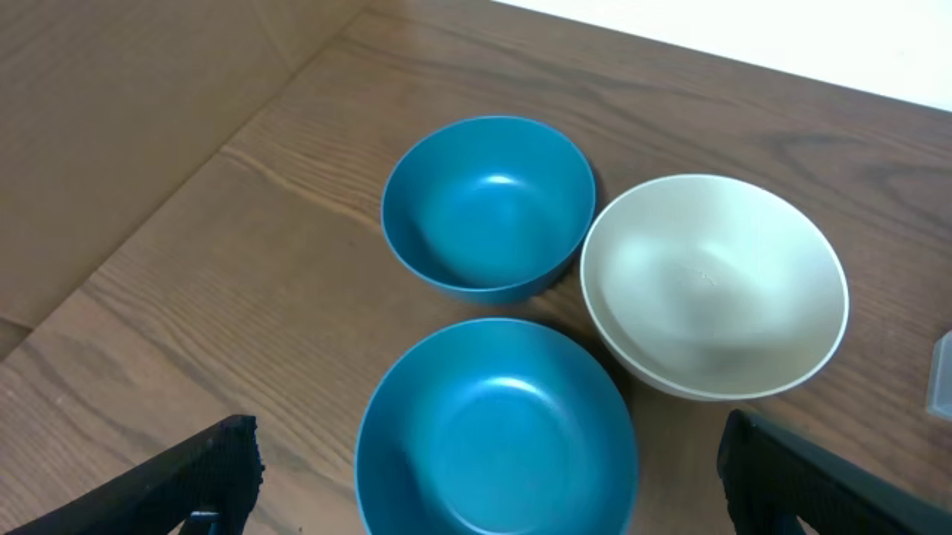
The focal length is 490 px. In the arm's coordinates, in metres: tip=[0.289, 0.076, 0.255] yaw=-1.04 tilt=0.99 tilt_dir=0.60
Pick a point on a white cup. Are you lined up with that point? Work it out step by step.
White cup: pixel (716, 290)
Going straight down, the gripper lands at: (515, 517)
Offset right in the image ≈ 0.163 m
Offset up in the image ≈ 0.162 m
Image right, in the arm's axes = (cos(yaw), sin(yaw)) = (cos(-1.04), sin(-1.04)) = (0.506, -0.862)
Image up, in the arm's axes = (-sin(yaw), cos(yaw)) = (0.862, 0.506)
Move = offset right × image right + offset up × image up = 0.163 × (0.506, -0.862) + 0.162 × (0.862, 0.506) = (0.222, -0.059) m
Goal = tip + move = (0.289, 0.076) + (0.222, -0.059) = (0.511, 0.017) m
Length of the move = √(0.222² + (-0.059)²) = 0.230 m
Lined up (within 0.02 m)? 0.230 ≥ 0.02, so no
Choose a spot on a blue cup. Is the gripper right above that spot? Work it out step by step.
Blue cup: pixel (487, 207)
Going straight down, the gripper lands at: (515, 517)
Offset right in the image ≈ -0.020 m
Offset up in the image ≈ 0.259 m
Image right, in the arm's axes = (cos(yaw), sin(yaw)) = (cos(-1.04), sin(-1.04)) = (0.506, -0.862)
Image up, in the arm's axes = (-sin(yaw), cos(yaw)) = (0.862, 0.506)
Move = offset right × image right + offset up × image up = -0.020 × (0.506, -0.862) + 0.259 × (0.862, 0.506) = (0.213, 0.148) m
Goal = tip + move = (0.289, 0.076) + (0.213, 0.148) = (0.502, 0.224) m
Length of the move = √(0.213² + 0.148²) = 0.259 m
Lined up (within 0.02 m)? 0.259 ≥ 0.02, so no
